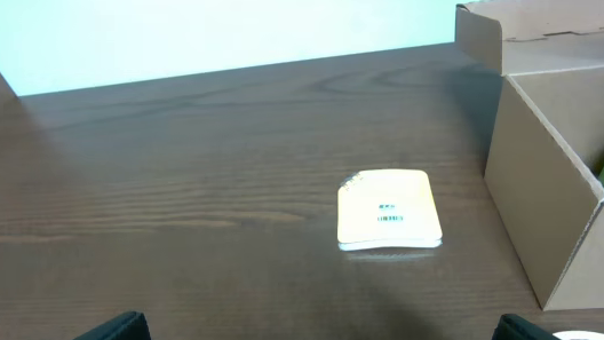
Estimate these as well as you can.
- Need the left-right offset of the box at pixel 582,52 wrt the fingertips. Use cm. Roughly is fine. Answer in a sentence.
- The lateral offset of the box at pixel 582,52 from the gripper fingertips is 22cm to the right.
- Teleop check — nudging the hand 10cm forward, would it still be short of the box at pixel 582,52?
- yes
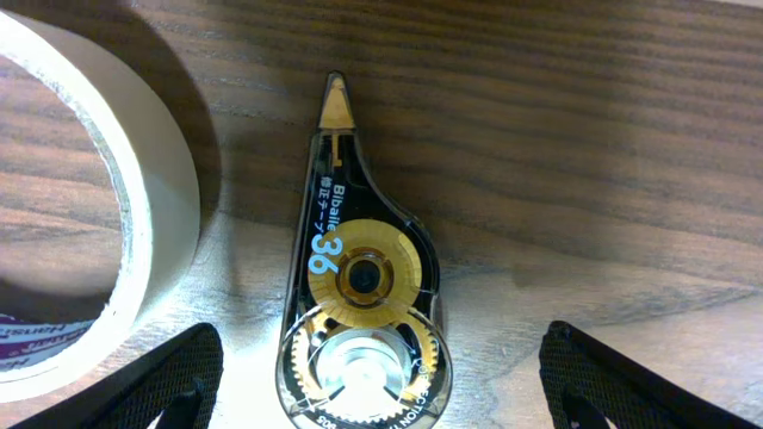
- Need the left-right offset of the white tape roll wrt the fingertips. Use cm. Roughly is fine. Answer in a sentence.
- The lateral offset of the white tape roll from the gripper fingertips is 5cm to the left.
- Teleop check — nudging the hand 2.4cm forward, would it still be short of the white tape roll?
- no
